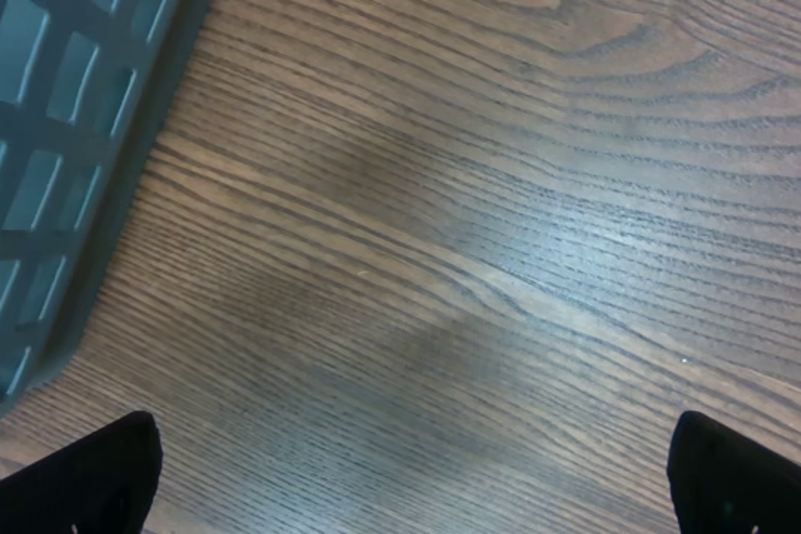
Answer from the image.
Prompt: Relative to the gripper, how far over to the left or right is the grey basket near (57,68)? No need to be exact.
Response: 10 cm left

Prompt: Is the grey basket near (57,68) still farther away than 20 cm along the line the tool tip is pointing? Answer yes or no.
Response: no

